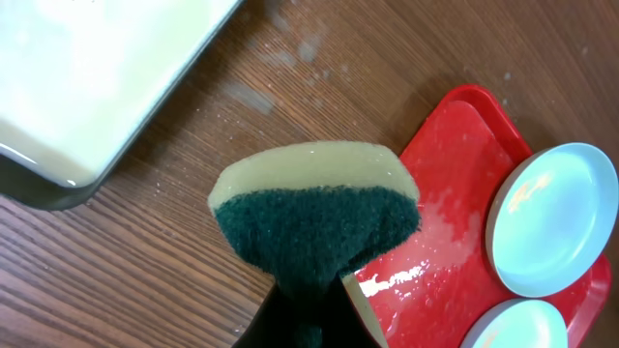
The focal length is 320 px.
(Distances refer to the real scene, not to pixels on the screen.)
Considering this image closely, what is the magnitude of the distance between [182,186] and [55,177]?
0.257 ft

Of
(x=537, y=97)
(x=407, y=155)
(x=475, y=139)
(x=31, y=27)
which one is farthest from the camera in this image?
(x=537, y=97)

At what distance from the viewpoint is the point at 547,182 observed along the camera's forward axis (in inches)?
14.38

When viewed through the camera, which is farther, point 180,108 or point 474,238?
point 474,238

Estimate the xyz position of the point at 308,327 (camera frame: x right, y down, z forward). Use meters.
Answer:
(-0.001, 0.038, 0.078)

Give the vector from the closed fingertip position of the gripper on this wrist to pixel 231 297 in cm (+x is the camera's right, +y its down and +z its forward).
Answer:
(-6.4, 6.7, 16.4)

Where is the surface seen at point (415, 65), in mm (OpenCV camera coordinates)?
(100, -105, 298)

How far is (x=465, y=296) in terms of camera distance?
1.162ft

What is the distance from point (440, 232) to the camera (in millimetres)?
329

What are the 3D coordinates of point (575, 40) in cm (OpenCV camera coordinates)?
(32.0, -16.3, 37.4)

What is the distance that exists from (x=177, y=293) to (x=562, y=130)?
463mm

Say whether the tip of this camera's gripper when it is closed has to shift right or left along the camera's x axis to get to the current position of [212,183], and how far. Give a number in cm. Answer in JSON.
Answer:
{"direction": "left", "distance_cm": 7.5}

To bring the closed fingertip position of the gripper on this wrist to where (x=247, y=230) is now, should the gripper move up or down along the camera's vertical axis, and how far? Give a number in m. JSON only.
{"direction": "up", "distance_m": 0.021}

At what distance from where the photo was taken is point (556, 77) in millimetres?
370

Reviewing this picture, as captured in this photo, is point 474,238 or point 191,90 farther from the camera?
point 474,238

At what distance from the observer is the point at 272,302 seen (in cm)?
7.2

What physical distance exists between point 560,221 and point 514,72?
196mm

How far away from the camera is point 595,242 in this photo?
1.254ft

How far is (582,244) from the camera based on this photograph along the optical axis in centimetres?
38.7

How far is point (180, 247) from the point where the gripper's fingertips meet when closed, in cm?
17.7

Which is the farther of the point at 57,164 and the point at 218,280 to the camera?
the point at 218,280

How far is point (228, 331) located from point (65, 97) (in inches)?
8.33

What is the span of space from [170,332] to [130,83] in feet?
0.62

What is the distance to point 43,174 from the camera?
7.91 inches

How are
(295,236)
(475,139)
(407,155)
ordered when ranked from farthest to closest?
1. (475,139)
2. (407,155)
3. (295,236)

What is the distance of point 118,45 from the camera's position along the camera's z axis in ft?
0.68

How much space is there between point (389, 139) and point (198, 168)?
0.17 metres
